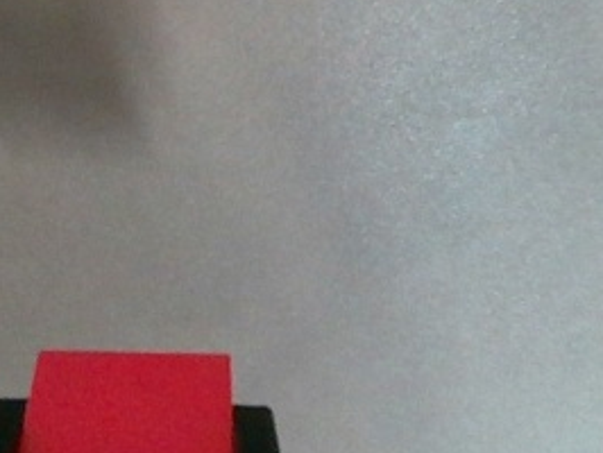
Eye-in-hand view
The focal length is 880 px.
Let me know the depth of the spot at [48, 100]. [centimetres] 20.0 cm.
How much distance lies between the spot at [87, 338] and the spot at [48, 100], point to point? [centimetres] 7.2 cm.
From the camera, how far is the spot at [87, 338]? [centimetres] 23.9 cm.
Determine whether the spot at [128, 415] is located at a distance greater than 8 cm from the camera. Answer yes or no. Yes.
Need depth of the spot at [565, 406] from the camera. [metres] 0.261 m.
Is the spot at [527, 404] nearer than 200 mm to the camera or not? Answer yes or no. No.
